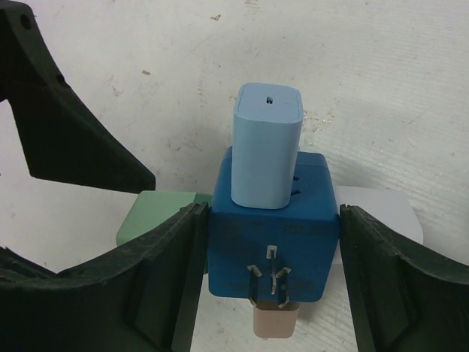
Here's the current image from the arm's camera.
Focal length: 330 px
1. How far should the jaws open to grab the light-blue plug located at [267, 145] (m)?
0.026 metres or so.
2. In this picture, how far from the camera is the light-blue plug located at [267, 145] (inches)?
5.0 inches.
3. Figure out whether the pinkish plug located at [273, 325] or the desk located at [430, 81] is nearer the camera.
The pinkish plug is closest.
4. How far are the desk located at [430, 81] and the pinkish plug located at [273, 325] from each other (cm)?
approx 18.8 centimetres
